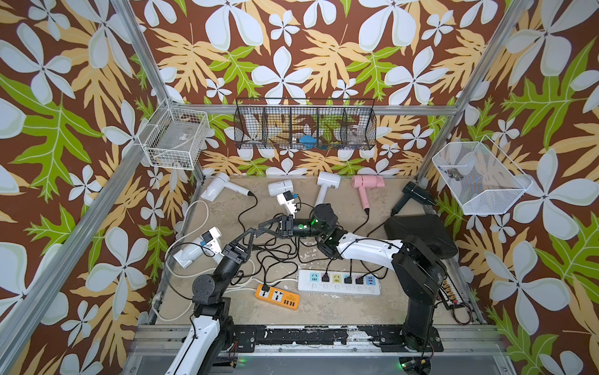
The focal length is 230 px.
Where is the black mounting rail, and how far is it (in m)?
(244, 338), 0.755 m
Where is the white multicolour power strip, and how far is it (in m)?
(326, 282), 0.851 m
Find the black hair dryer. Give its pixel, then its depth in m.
(411, 190), 1.110 m
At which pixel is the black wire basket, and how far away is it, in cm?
(265, 123), 98.1 cm
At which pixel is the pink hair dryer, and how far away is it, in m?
(361, 182), 1.136 m
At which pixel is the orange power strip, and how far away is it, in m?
(280, 297), 0.816 m
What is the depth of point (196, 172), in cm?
121.3
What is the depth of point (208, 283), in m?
0.563
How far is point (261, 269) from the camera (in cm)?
90.7
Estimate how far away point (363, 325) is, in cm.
79.0
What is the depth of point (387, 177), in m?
1.242
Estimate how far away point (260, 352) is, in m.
0.747
